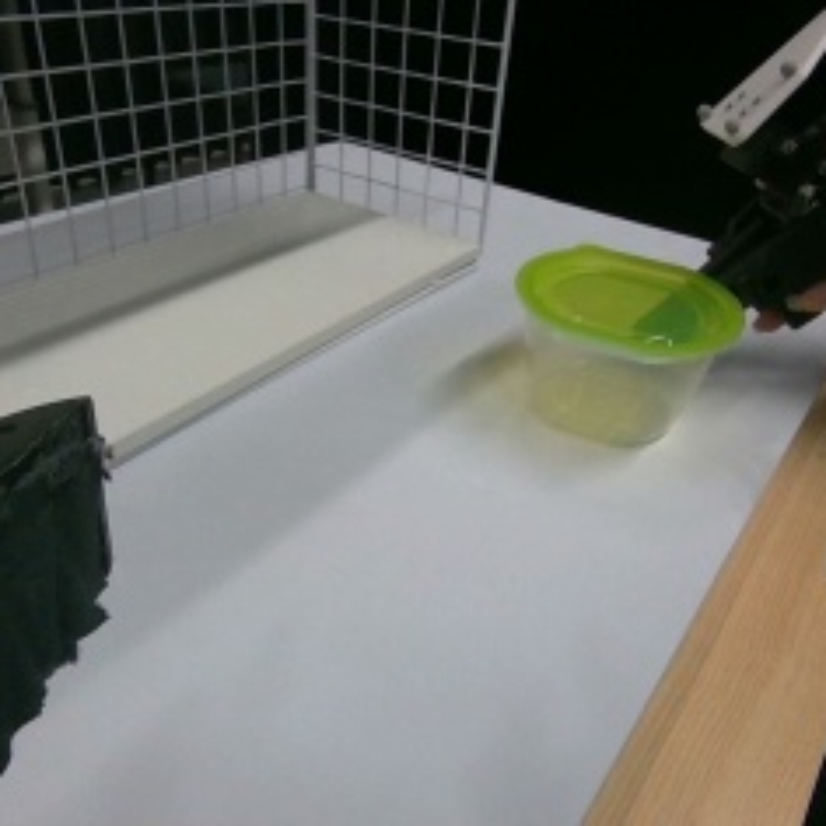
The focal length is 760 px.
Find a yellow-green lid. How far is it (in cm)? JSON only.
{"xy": [638, 306], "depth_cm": 37.2}
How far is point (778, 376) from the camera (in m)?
0.425
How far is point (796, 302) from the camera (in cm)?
36.8
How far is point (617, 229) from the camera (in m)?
0.606
